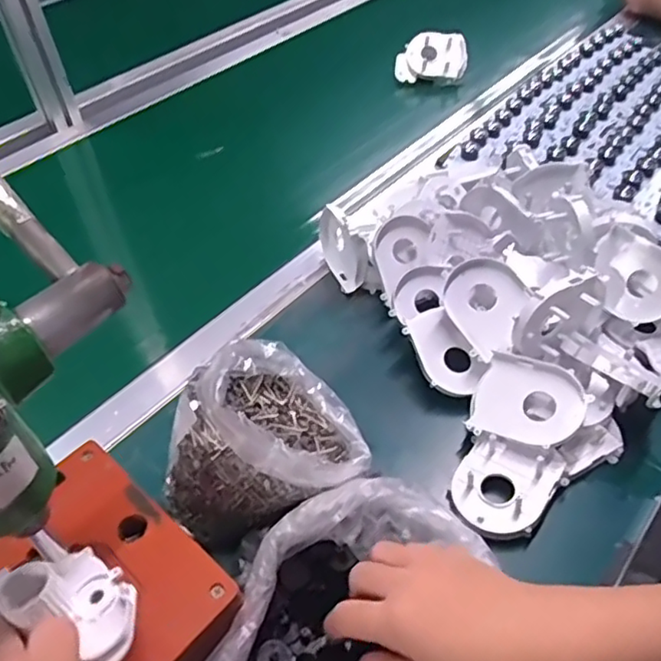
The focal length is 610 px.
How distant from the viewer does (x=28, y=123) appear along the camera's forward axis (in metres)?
0.808

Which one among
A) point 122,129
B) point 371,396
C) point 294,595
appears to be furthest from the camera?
point 122,129

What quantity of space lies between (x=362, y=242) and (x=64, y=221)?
1.847ft

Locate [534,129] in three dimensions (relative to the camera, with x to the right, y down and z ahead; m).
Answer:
(0.247, -0.245, 0.736)

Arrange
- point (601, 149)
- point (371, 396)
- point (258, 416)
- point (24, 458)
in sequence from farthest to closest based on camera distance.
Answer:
point (601, 149), point (371, 396), point (258, 416), point (24, 458)

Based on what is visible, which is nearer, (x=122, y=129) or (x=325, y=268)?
(x=325, y=268)

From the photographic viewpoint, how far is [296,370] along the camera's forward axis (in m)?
0.432

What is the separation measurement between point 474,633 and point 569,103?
692mm

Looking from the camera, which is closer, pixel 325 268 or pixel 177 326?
pixel 325 268

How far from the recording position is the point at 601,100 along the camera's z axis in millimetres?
764

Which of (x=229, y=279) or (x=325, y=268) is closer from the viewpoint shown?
(x=325, y=268)

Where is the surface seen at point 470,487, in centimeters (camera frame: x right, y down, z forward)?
(10.0, 11.2, 43.2)

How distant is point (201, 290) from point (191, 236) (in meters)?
0.105

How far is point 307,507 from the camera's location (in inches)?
14.98

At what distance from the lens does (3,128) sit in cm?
80.0

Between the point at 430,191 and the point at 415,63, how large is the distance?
0.357 meters

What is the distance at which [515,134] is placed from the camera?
0.744 meters

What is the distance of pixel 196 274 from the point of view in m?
1.154

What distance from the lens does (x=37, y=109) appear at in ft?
2.623

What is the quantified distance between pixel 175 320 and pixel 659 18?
965 mm

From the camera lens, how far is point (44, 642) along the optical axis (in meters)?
0.273

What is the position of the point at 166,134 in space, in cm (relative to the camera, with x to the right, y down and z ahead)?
(-28.4, -33.8, 104.5)

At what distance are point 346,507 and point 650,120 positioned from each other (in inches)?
25.68
